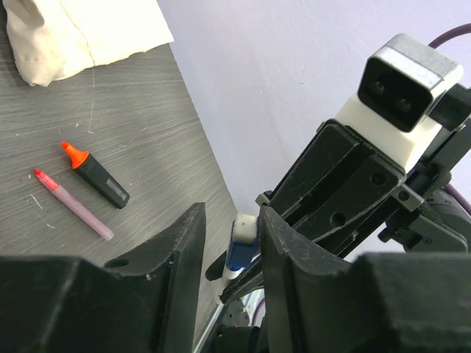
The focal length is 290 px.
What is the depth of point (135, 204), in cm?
38.1
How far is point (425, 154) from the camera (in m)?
0.232
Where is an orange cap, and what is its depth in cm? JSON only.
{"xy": [77, 156], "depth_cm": 30.7}
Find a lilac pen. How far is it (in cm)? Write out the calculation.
Position in the image: (53, 187)
Edges: (34, 169), (111, 238)
Apparent size = sqrt((111 - 34)^2 + (238 - 169)^2) = 103 px
Actual size: about 10.5 cm
Distance from the camera = focal length * actual size / apparent size = 290 * 10.5 / 103 = 29.6 cm
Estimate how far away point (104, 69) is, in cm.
39.7
